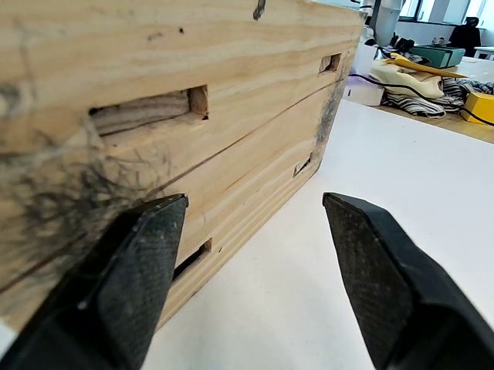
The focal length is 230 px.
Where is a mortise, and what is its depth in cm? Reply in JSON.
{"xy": [126, 116], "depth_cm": 7.0}
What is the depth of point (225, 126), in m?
0.105
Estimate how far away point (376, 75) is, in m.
0.499
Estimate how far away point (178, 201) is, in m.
0.090
